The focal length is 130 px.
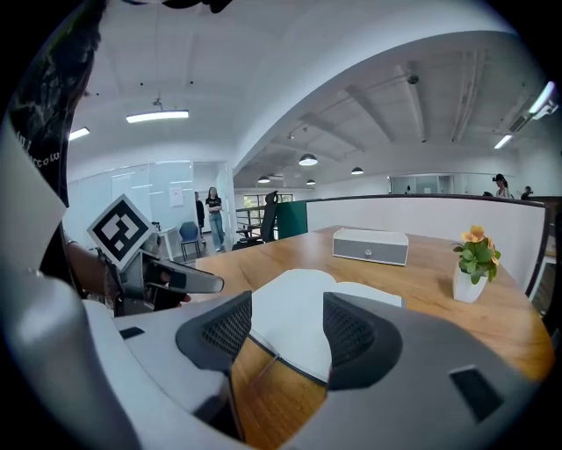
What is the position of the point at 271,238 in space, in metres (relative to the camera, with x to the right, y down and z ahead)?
(-0.166, 0.124, 1.474)

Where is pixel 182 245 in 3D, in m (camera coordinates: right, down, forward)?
(-2.189, 0.378, 2.349)

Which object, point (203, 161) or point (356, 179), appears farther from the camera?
point (356, 179)

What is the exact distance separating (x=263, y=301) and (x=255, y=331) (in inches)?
2.89

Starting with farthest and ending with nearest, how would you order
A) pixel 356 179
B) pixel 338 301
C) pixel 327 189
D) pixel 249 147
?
1. pixel 327 189
2. pixel 356 179
3. pixel 249 147
4. pixel 338 301

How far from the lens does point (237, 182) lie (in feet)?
11.92

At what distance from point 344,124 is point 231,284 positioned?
3.40 m

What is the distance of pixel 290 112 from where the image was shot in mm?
1098

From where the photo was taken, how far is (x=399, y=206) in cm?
60.8

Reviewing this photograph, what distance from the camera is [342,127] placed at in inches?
94.48

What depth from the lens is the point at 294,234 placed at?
1.41 metres

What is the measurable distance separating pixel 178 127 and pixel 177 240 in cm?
239.1

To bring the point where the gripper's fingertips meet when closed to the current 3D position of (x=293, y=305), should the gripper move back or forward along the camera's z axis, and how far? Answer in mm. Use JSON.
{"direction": "forward", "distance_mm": 117}

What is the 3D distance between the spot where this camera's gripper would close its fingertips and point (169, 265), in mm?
130

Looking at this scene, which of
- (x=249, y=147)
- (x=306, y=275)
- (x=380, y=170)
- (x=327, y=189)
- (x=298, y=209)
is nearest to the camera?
(x=306, y=275)

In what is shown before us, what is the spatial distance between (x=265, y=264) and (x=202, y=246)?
10.285ft

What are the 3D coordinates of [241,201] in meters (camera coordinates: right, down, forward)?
(-1.270, -0.735, 3.620)

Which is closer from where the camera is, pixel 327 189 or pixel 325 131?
pixel 325 131

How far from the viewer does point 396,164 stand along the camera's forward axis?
2.57m

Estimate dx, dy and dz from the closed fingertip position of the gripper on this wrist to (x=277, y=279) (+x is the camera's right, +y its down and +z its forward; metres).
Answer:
(-0.017, 0.077, 0.210)

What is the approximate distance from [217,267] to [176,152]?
305.0cm

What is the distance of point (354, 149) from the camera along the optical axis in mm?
3262

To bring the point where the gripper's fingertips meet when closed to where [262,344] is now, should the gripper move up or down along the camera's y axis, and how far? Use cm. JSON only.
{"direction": "down", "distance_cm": 11.3}

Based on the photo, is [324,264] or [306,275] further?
[324,264]

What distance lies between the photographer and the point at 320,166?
160.39 inches

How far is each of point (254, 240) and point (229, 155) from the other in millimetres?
2171

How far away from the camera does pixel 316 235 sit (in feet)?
2.39
